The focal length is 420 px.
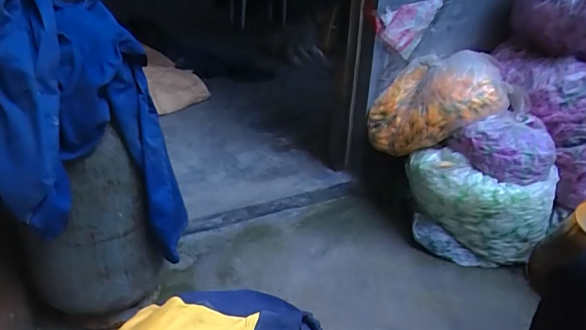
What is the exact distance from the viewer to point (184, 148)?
1688mm

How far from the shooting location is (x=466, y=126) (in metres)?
1.224

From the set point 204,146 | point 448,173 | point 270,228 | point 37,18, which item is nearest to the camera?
point 37,18

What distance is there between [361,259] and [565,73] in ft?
2.741

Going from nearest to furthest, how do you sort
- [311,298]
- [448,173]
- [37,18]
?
[37,18], [311,298], [448,173]

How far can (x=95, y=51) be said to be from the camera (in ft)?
2.268

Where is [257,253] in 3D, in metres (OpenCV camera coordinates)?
(-0.105, 0.264, 1.252)

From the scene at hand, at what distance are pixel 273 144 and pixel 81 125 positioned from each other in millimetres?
1110

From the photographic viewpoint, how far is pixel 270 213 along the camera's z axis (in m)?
1.426

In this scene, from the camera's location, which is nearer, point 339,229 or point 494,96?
point 494,96

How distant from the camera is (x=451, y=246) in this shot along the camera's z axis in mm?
1266

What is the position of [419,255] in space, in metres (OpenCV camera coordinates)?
(0.382, 0.274, 1.278)

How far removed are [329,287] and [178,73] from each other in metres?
1.519

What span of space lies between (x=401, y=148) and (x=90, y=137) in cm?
94.4

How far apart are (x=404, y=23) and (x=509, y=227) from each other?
0.712 meters

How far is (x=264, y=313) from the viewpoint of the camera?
0.526 metres

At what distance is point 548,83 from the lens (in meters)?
1.283

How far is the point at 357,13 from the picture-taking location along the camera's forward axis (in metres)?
1.463

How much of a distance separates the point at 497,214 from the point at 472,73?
0.413 metres

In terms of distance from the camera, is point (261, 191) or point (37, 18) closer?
point (37, 18)

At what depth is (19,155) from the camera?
614 mm

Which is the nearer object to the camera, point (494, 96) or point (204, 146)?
point (494, 96)

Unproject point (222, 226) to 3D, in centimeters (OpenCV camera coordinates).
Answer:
(-22.7, 19.7, 136.2)
